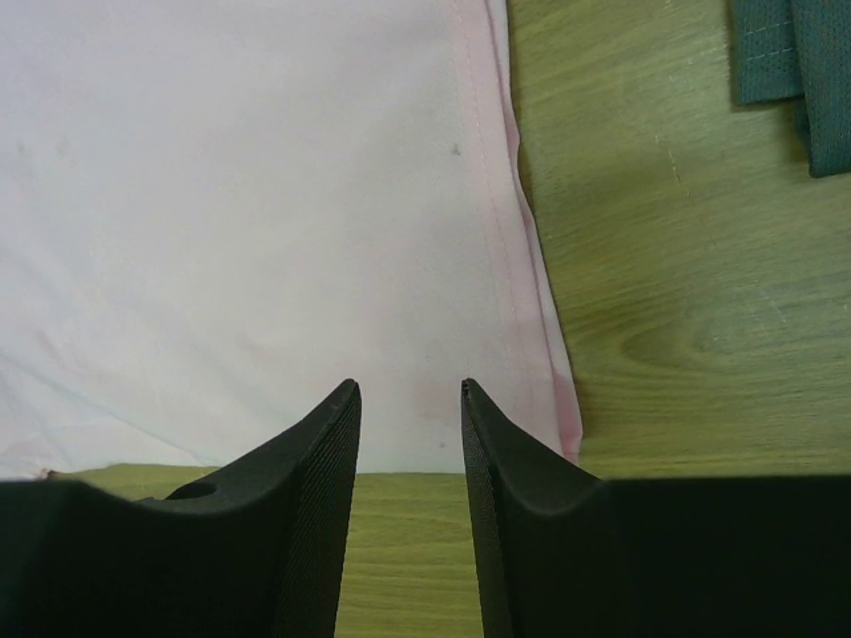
Is the cloth @ (263, 205) still farther away than 4.8cm along the line the tool tip is pointing? Yes or no? Answer: Yes
Relative to the gripper, how far over to the left or right is the cloth @ (263, 205) in cm? Answer: Left 7cm
